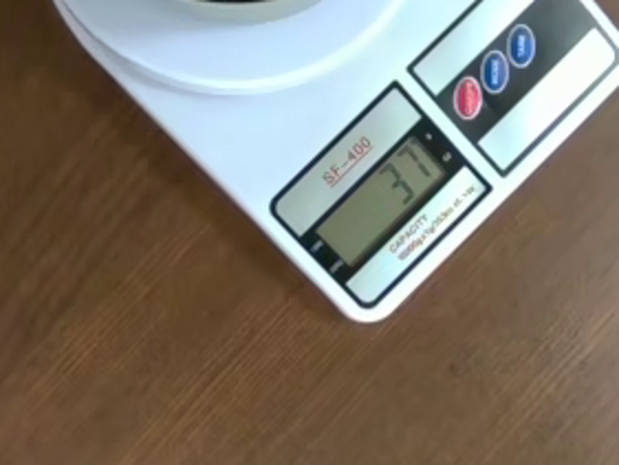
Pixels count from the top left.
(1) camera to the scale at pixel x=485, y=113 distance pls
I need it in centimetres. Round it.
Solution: Looks like 28 cm.
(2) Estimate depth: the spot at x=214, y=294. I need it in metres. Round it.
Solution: Around 0.28 m.
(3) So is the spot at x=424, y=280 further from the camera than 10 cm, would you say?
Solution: Yes.
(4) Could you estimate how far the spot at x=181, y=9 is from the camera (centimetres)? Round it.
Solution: It's about 22 cm away.
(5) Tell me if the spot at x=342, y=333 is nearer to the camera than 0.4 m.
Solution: Yes.
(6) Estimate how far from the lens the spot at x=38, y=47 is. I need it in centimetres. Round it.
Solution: Depth: 29 cm.
